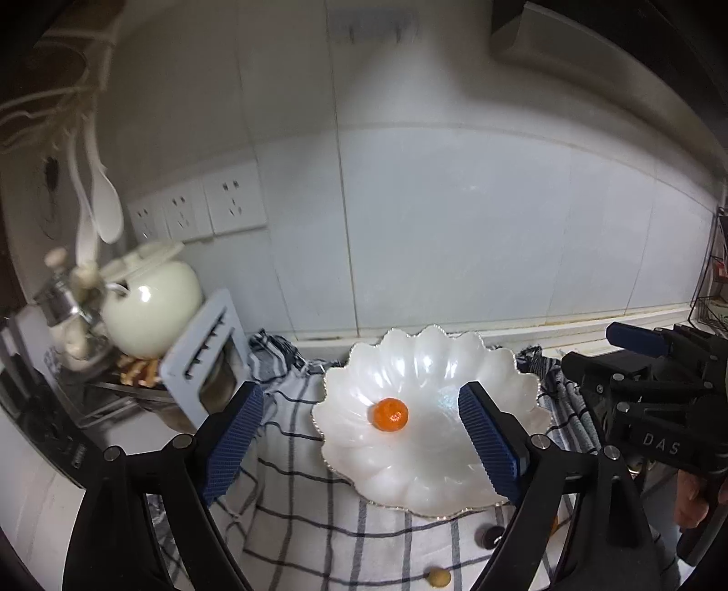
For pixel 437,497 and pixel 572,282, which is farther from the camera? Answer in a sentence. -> Of pixel 437,497 and pixel 572,282, the more distant from the viewpoint is pixel 572,282.
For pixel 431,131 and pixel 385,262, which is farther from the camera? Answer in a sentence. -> Of pixel 431,131 and pixel 385,262, the more distant from the viewpoint is pixel 385,262.
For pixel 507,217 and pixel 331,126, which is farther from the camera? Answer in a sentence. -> Of pixel 507,217 and pixel 331,126, the more distant from the viewpoint is pixel 507,217.
